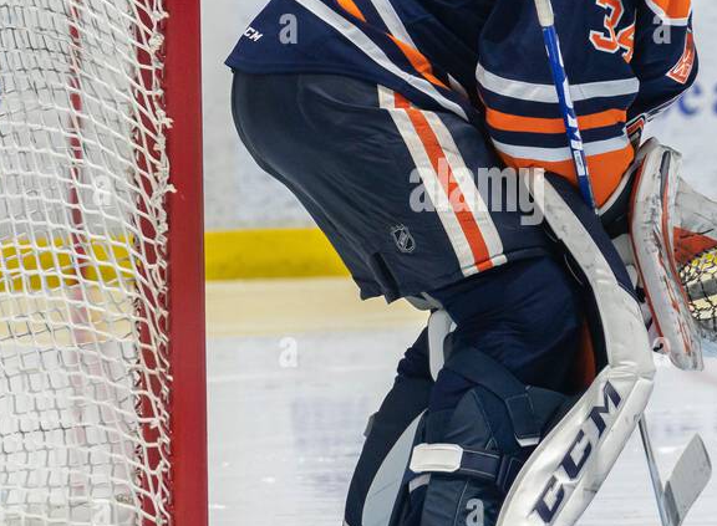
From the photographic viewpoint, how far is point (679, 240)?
6862 millimetres

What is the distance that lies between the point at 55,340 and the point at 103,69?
45 centimetres

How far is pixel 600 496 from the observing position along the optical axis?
9.13 meters

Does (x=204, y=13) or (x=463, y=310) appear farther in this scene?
(x=204, y=13)

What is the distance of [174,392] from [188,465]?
0.10 m

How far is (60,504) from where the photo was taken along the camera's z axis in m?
6.79

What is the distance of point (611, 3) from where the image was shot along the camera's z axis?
20.9 ft

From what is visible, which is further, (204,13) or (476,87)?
(204,13)

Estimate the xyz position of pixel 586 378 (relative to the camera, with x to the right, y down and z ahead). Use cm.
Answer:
(32, 16, 677)

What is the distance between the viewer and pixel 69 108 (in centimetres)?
673

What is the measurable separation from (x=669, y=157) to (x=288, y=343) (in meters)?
5.93

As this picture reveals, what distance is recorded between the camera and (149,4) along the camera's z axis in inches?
246

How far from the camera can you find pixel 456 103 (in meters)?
6.62

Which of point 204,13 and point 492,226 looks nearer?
point 492,226

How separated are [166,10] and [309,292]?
8.66 meters

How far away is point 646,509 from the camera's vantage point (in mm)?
8913

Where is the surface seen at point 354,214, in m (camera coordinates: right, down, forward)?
(-0.01, -0.07, 6.68)

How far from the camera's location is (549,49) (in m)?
6.33

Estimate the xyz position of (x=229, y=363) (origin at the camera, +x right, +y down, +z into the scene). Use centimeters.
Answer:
(-32, 25, 1211)

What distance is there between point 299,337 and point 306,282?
2.22 m

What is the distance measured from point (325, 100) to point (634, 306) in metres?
0.51
